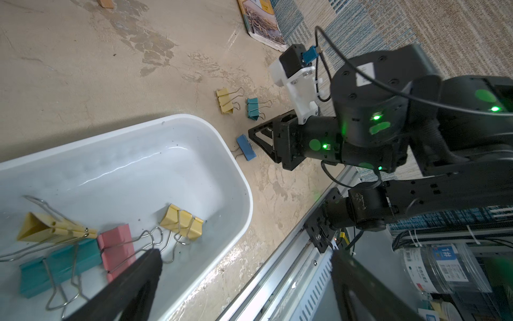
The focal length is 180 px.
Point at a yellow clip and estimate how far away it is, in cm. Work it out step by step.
Location: (193, 233)
Opposite edges: (165, 214), (202, 233)
Apparent span = √((202 - 165)² + (233 - 214)²) = 42 px
Real span ≈ 5.1 cm
Distance = focal length · real span / apparent span = 180 · 5.1 / 42 = 21.9 cm
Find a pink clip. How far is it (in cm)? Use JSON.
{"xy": [115, 254], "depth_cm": 18.4}
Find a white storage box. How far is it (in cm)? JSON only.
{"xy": [113, 178], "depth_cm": 21.4}
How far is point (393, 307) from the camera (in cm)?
6.3
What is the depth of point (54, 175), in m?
0.160
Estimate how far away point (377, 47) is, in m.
0.541
